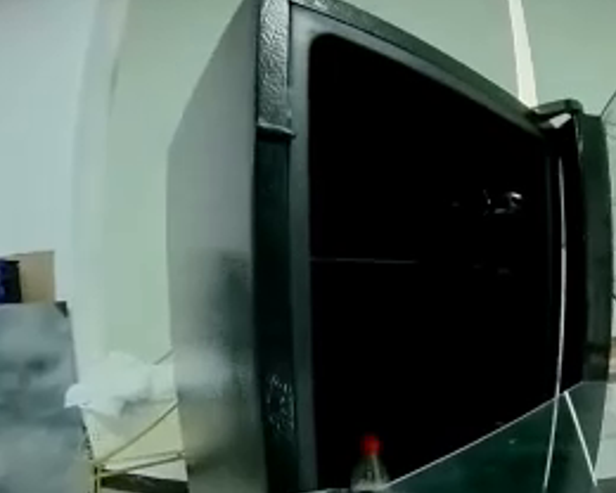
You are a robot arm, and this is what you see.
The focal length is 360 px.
In this image, the depth of the spot at (354, 472) is roughly 0.46 meters.
The extra depth of the spot at (155, 280) over the spot at (233, 183) is 1.21 meters.
From the camera's viewpoint, the closer of the spot at (520, 69) and the spot at (598, 190) is the spot at (598, 190).
The spot at (91, 356) is at a depth of 1.30 meters.
Seen from the camera, the spot at (110, 228) lies at a depth of 1.47 meters.
